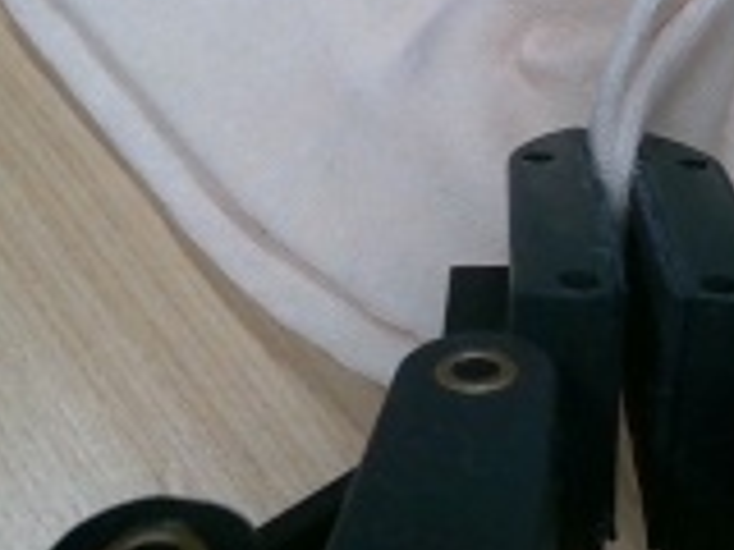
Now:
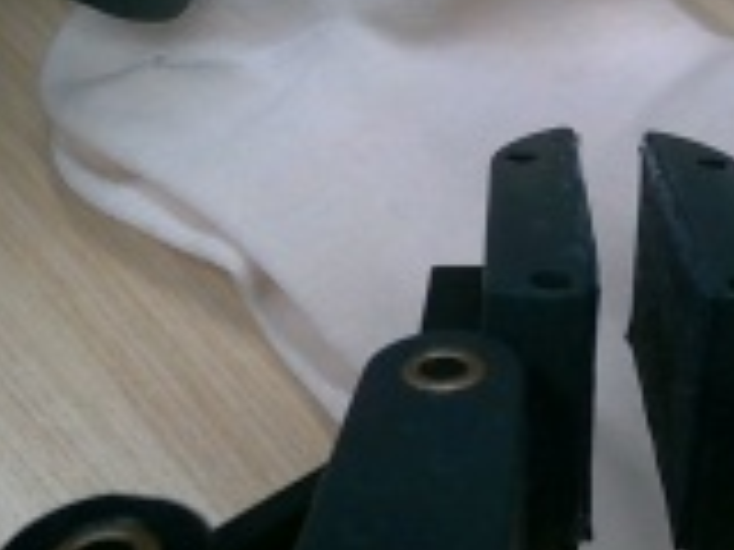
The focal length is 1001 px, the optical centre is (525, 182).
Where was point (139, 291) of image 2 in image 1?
out of view
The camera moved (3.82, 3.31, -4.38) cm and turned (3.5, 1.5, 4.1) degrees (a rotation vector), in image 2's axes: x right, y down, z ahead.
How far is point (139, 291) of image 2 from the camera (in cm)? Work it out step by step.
Same point in image 1: out of view, so can't triangulate
Estimated depth ≈ 14.6 cm
